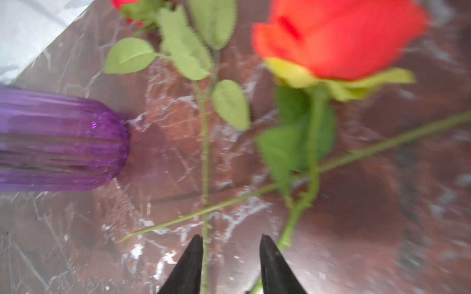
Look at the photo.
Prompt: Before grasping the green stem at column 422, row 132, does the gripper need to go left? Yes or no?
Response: no

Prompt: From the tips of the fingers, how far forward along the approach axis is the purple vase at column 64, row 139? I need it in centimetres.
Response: That'd be 8.8 cm.

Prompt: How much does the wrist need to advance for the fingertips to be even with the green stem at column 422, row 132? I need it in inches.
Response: 1.2 in from the fingertips.

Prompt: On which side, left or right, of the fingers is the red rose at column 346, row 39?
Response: Confirmed: right.

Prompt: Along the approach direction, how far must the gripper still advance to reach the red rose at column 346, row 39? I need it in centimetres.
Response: 2.9 cm along the approach axis.

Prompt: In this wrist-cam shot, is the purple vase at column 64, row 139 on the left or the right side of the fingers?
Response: My answer: left.

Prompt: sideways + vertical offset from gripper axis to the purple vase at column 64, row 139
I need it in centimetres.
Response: Go 15.8 cm to the left and 2.3 cm up.

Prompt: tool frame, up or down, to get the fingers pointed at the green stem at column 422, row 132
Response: In gripper coordinates, the vertical direction toward the green stem at column 422, row 132 is up.

